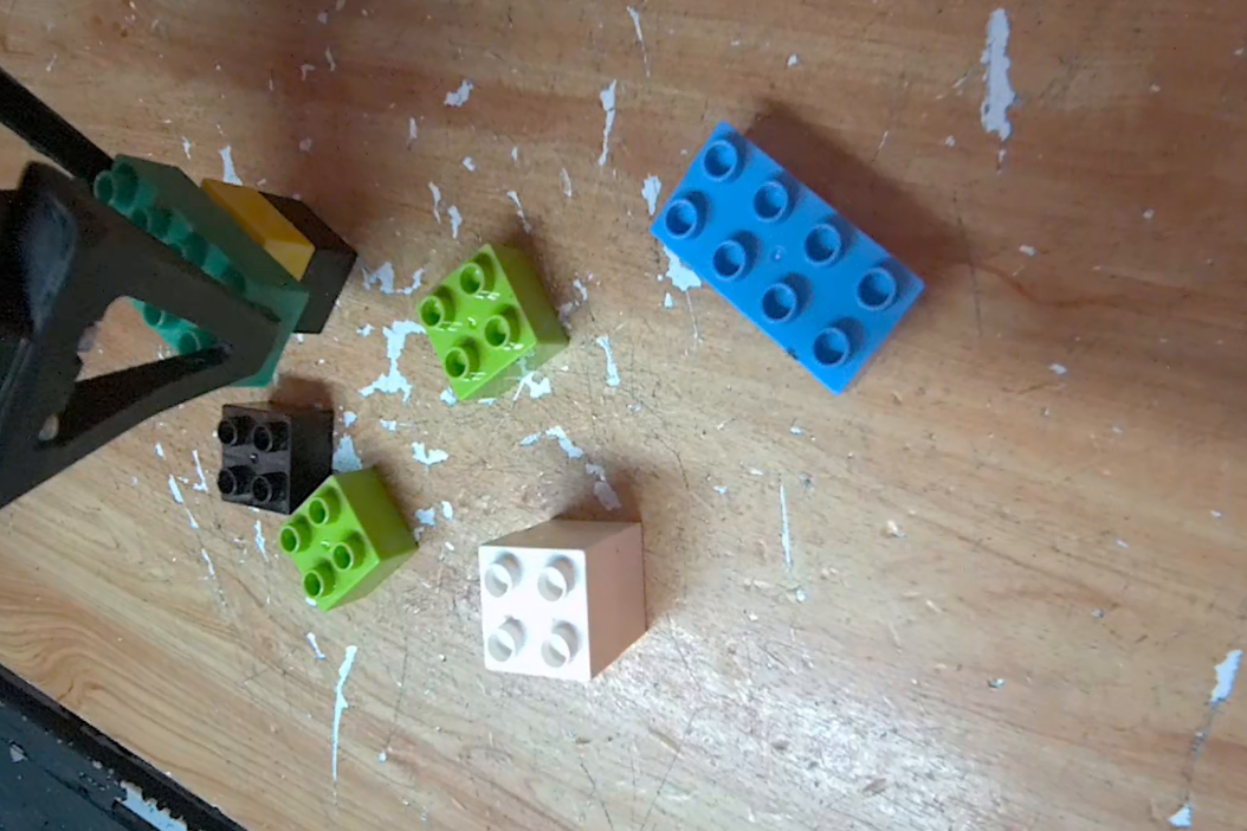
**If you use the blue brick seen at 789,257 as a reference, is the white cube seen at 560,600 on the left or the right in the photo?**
Left

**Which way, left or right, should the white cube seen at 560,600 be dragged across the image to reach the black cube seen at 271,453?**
Left

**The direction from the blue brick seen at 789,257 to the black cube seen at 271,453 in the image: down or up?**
Down

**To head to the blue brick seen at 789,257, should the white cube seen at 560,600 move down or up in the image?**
Up

